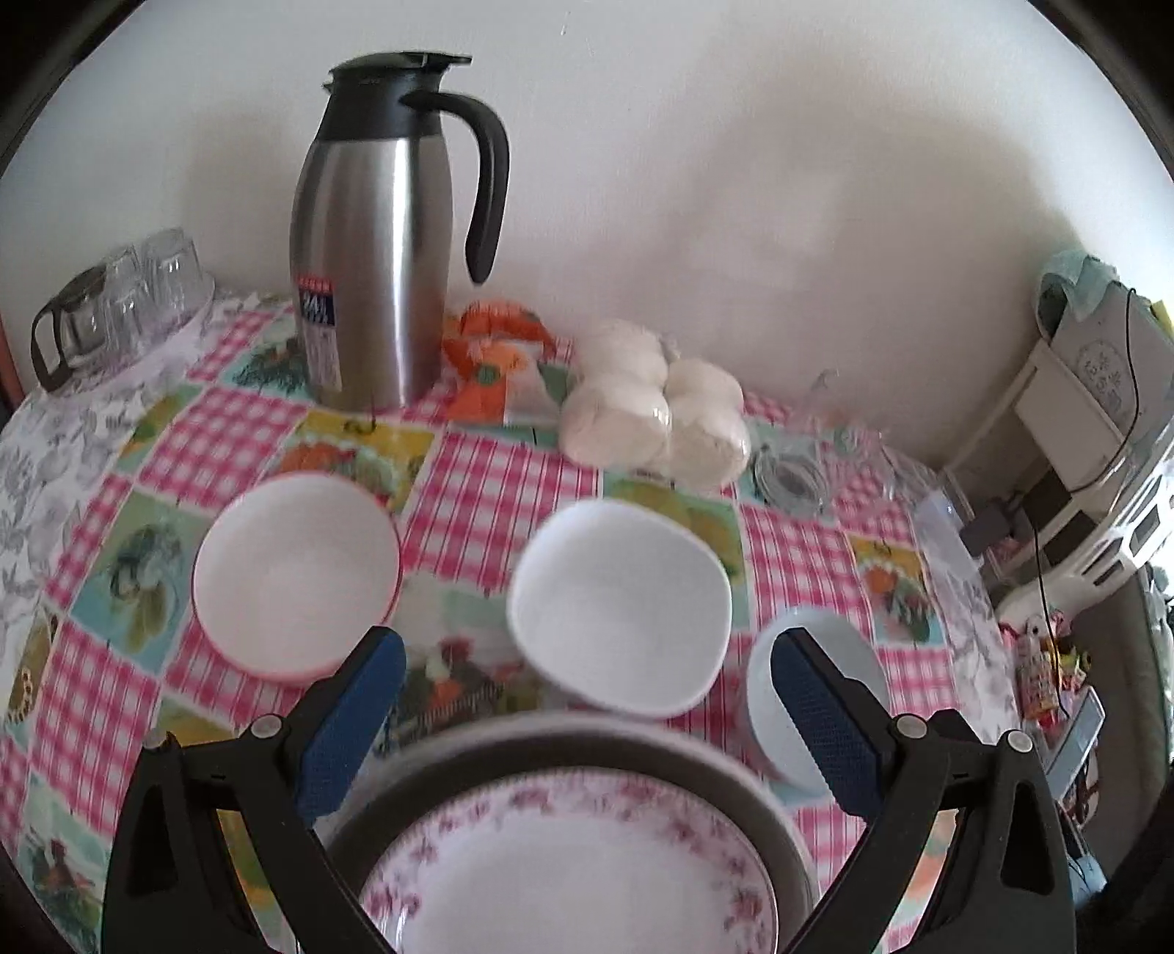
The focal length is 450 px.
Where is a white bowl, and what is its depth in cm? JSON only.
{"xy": [617, 607], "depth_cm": 27.5}
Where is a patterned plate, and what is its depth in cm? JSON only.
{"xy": [569, 859], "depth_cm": 15.6}
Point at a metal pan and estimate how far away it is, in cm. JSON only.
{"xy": [397, 789], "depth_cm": 13.7}
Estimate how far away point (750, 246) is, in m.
0.396
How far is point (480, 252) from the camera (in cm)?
24.3
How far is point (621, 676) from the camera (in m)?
0.249
